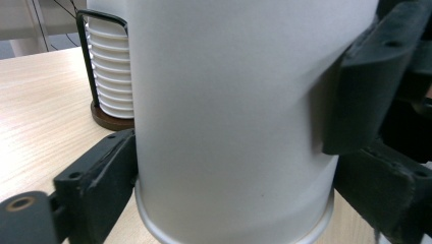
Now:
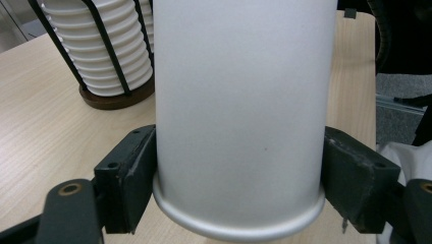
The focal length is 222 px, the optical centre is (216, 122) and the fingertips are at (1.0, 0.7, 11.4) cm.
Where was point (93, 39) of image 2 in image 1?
[123, 62]
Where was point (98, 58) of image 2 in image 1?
[121, 80]
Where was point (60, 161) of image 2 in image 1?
[51, 172]
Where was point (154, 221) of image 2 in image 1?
out of view
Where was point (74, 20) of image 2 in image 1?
[111, 43]
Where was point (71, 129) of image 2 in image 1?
[72, 142]
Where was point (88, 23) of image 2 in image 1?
[123, 49]
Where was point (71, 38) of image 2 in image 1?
[102, 57]
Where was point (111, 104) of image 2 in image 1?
[119, 125]
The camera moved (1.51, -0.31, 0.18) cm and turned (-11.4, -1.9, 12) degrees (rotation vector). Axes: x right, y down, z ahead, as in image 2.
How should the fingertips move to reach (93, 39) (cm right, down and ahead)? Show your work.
In image 1: (123, 62)
Lens distortion: small
With the camera's turn undone = (123, 62) rotated by (11.4, 1.9, -12) degrees = (110, 35)
Disparity in x = 110 - 93 = 17 px
Pixels from centre = 110 - 216 = -106 px
Depth = (focal length · move right - pixels from centre · move ahead) / disparity = (222 · 1.51 - (-106) · 0.18) / 17 = (335.22 - (-19.08)) / 17 = 354.3 / 17 = 20.8 cm
Right of the camera ≈ -11.7 cm
Down from the camera ≈ -7.9 cm
Offset = (right, down, depth) - fingertips = (-11.7, -7.9, 20.8) - (1.0, 0.7, 11.4) = (-12.7, -8.6, 9.4) cm
If I closed now, would that point be between the fingertips? no
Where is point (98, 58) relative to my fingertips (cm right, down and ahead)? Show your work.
In image 1: (121, 80)
Lens distortion: small
With the camera's turn undone = (121, 80) rotated by (11.4, 1.9, -12) degrees = (114, 54)
Disparity in x = 114 - 98 = 16 px
Pixels from centre = 114 - 216 = -102 px
Depth = (focal length · move right - pixels from centre · move ahead) / disparity = (222 · 1.51 - (-102) · 0.18) / 16 = (335.22 - (-18.36)) / 16 = 353.58 / 16 = 22.1 cm
Right of the camera = (x - centre x) · depth / focal length = (98 - 216) · 22.1 / 222 = -11.7 cm
Down from the camera = (y - centre y) · depth / focal length = (58 - 122) · 22.1 / 222 = -6.4 cm
Offset = (right, down, depth) - fingertips = (-11.7, -6.4, 22.1) - (1.0, 0.7, 11.4) = (-12.7, -7.1, 10.7) cm
If I closed now, would that point be between the fingertips? no
